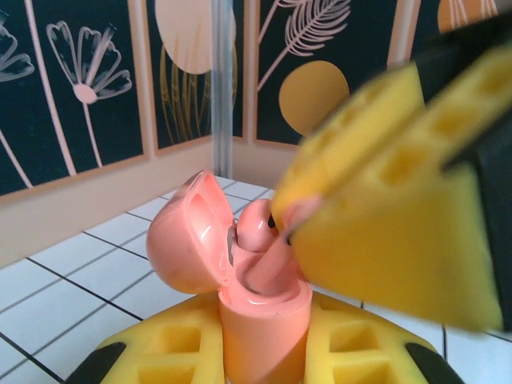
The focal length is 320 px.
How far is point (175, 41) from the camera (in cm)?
70.0
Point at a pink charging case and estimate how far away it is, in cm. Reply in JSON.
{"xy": [265, 328], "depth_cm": 6.4}
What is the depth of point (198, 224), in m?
0.073
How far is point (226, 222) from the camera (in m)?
0.094
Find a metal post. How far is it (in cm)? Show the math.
Location: (222, 79)
Endpoints: (211, 89), (232, 89)
Span in the image = 232 - 211 = 21 px
Physical span: about 5.6 cm
Depth = focal length * physical span / span in the image = 320 * 5.6 / 21 = 85.3 cm
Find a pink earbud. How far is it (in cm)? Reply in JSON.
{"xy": [268, 255], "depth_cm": 8.0}
